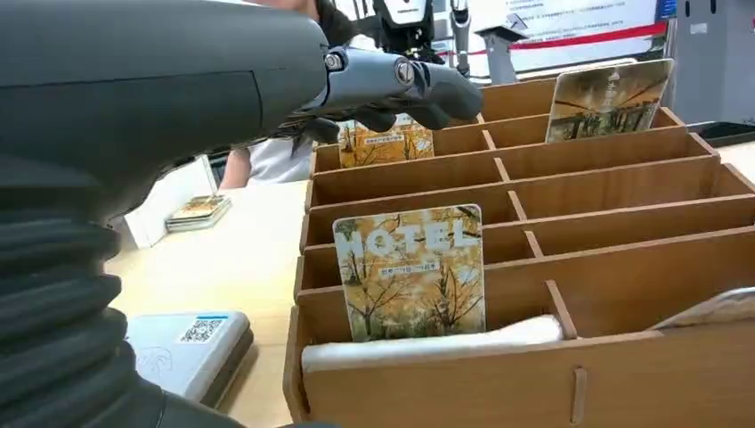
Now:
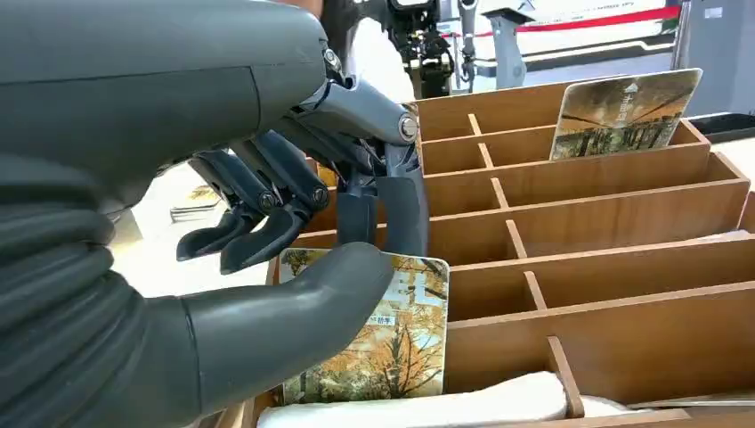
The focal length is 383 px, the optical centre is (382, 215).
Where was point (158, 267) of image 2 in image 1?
[153, 275]
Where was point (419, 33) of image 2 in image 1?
[414, 50]
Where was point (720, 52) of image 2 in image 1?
[705, 65]
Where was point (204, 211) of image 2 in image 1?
[200, 221]
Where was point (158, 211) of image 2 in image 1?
[154, 222]
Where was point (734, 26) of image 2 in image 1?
[717, 41]
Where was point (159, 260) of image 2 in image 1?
[154, 269]
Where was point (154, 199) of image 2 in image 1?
[150, 210]
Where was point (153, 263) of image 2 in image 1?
[148, 271]
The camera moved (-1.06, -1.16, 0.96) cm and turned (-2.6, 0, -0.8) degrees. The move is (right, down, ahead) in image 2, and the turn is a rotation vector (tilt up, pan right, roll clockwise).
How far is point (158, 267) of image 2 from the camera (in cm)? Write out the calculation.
In image 1: (153, 275)
Lens distortion: small
Without the rotation = (153, 275) rotated by (2.6, 0, 0.8) degrees = (154, 254)
Parallax in y = 254 - 267 = -13 px
Pixels from centre = 254 - 215 = 39 px
Depth = (focal length * move down - pixels from centre * move ahead) / parallax = (383 * (-1.16) - 39 * 0.96) / (-13) = (-444.28 - 37.44) / (-13) = -481.72 / (-13) = 37.1 cm
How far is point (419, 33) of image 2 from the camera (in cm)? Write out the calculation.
In image 1: (414, 50)
Lens distortion: small
Without the rotation = (414, 50) rotated by (2.6, 0, 0.8) degrees = (417, 29)
Parallax in y = 29 - 33 = -4 px, too small to triangulate
Estimated depth ~ 186.9 cm
